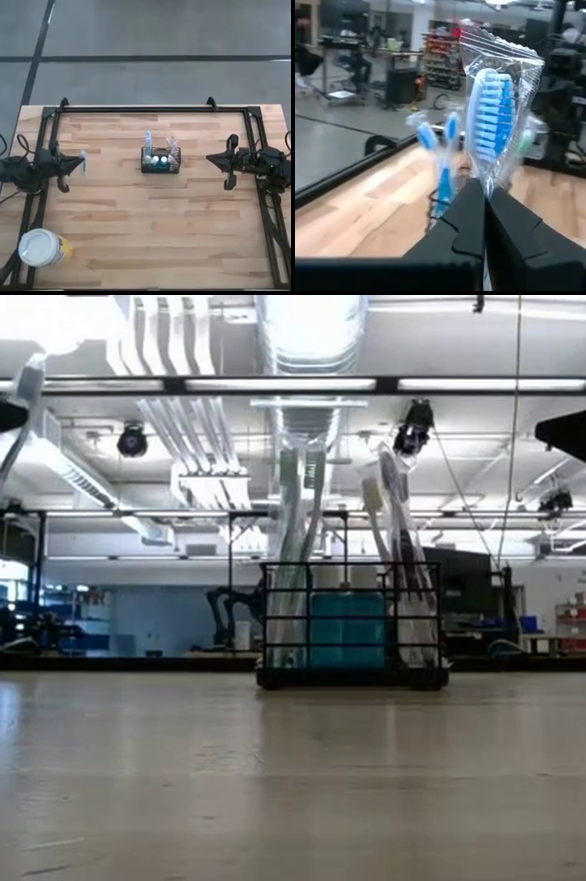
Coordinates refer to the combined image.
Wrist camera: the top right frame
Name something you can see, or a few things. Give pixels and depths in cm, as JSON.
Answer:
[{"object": "wrapped blue toothbrush", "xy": [493, 109], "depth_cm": 10.6}]

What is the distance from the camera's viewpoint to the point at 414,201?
0.504m

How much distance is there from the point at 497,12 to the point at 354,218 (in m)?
3.971

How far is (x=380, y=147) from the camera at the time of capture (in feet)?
2.240

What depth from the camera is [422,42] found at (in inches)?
160.65

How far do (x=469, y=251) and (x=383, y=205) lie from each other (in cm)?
43.8

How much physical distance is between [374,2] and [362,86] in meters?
1.093

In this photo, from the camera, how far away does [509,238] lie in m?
0.068

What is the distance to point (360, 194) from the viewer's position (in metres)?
0.504

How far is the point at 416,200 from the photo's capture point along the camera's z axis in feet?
1.668

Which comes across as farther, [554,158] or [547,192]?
[554,158]

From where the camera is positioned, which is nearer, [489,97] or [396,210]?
[489,97]

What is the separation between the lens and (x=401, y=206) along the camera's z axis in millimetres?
489

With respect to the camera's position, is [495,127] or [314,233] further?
[314,233]

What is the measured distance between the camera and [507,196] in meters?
0.090

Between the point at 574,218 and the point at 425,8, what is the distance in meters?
3.974

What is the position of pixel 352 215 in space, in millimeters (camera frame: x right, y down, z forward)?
(-128, 102, 451)

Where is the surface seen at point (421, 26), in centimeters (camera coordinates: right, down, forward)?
(-25.4, -156.9, 402.9)
